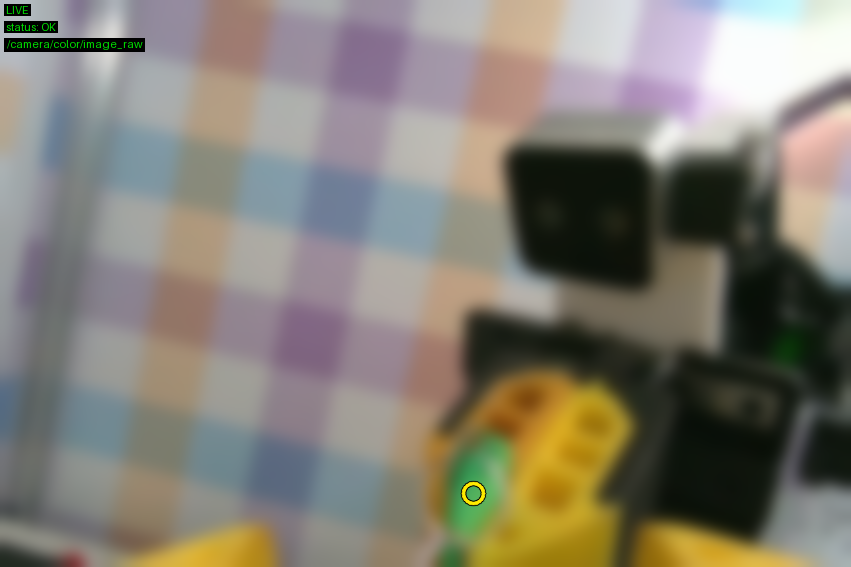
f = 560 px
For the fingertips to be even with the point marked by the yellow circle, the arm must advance 0.025 m.
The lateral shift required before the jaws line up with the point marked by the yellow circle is 0.004 m right.
